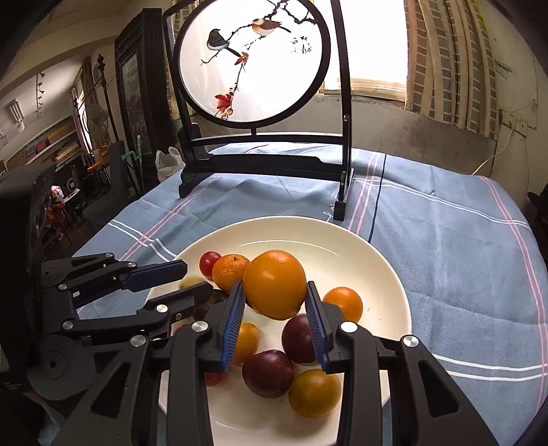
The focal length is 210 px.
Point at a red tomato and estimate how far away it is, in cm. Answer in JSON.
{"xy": [210, 257], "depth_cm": 22.7}
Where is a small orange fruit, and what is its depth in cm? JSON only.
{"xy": [250, 335], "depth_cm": 15.0}
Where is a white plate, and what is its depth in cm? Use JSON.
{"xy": [334, 257], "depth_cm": 22.8}
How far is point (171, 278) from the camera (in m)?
0.15
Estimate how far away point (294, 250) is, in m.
0.25
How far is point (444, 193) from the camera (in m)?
0.32
